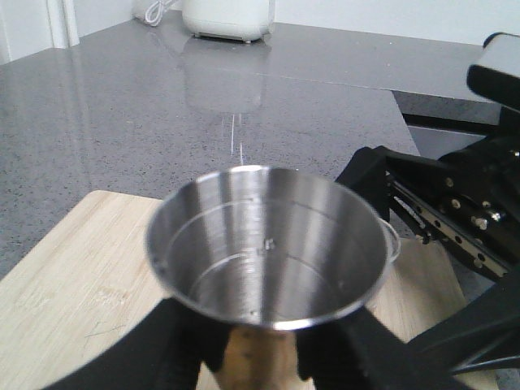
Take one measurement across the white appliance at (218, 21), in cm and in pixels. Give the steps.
True size ~ 20.5 cm
Edge pixels: (184, 21), (272, 21)
Size in the image = 272 - 184 = 88 px
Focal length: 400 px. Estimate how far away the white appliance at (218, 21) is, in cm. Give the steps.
Depth = focal length * true size / size in the image = 400 * 20.5 / 88 = 93.2 cm
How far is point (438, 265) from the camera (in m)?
0.277
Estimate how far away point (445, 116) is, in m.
0.712
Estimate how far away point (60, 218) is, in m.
0.318
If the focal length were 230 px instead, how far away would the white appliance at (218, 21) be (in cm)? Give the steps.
Depth = focal length * true size / size in the image = 230 * 20.5 / 88 = 53.6 cm
